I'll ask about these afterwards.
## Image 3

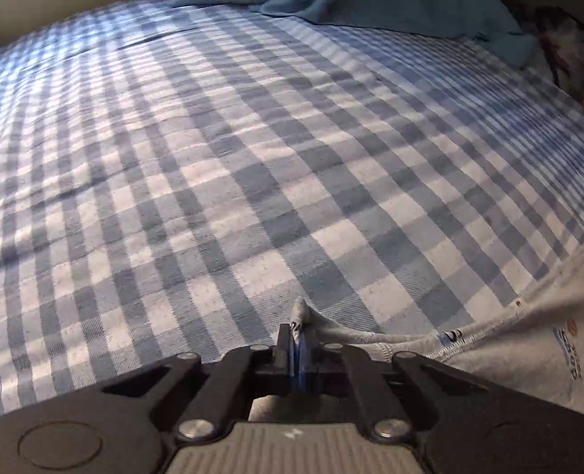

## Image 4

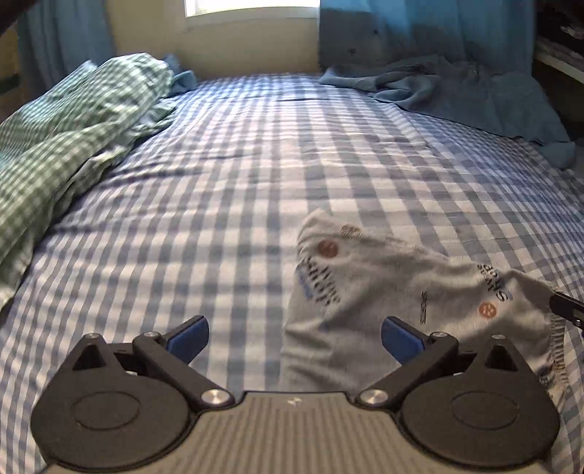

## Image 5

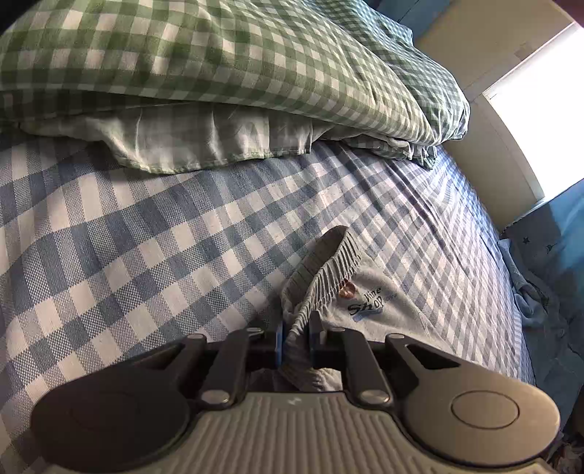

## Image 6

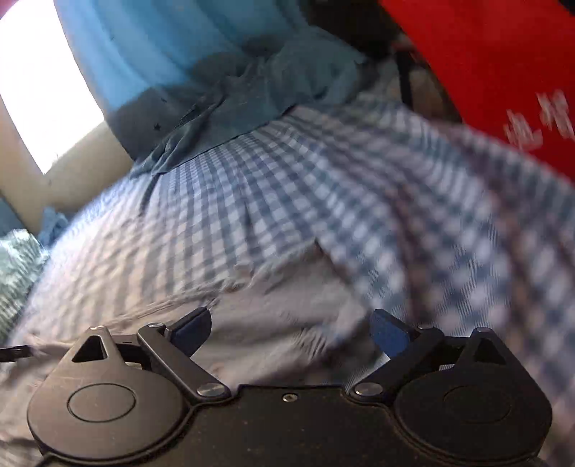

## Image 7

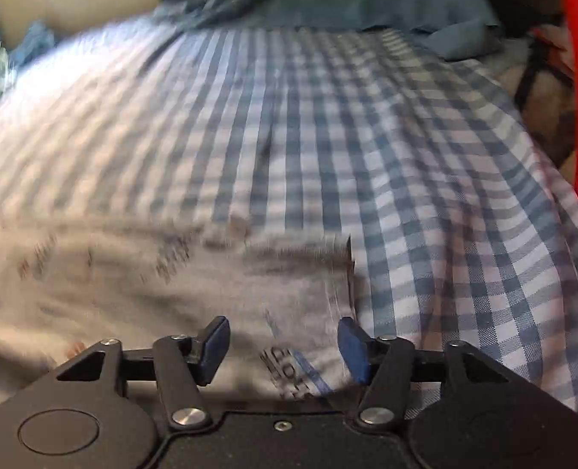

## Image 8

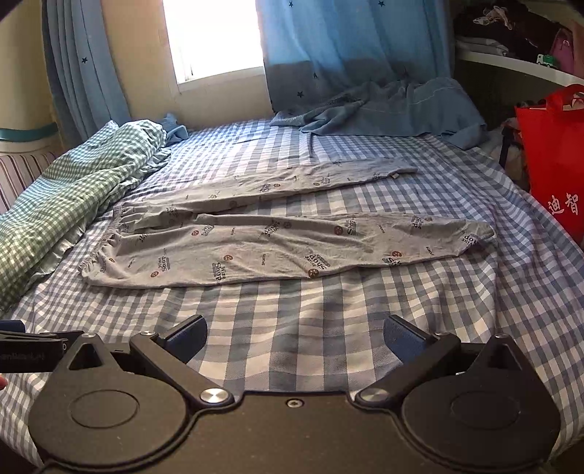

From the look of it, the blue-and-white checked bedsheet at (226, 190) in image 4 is 36 centimeters from the camera.
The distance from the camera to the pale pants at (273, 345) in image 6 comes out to 20 centimeters.
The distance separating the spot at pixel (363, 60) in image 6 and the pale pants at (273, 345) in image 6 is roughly 69 centimeters.
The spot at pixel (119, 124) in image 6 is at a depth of 88 centimeters.
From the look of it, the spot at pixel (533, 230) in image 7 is 21 centimeters from the camera.
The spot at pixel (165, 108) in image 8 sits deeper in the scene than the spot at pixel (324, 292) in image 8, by 83 centimeters.
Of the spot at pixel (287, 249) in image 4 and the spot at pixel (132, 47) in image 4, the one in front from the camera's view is the spot at pixel (287, 249) in image 4.
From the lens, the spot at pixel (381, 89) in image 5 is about 28 centimeters away.
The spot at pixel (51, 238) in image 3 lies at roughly 21 centimeters from the camera.
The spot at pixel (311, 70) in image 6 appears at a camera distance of 70 centimeters.
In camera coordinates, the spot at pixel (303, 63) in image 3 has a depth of 41 centimeters.
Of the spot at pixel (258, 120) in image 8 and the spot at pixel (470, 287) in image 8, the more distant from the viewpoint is the spot at pixel (258, 120) in image 8.
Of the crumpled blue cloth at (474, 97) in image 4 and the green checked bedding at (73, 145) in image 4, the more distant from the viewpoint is the crumpled blue cloth.
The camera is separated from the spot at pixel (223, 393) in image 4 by 6 centimeters.
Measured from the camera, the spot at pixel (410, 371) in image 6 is 6 centimeters away.
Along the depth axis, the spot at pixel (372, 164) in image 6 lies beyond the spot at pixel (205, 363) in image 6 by 12 centimeters.
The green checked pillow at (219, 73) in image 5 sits 15 centimeters from the camera.
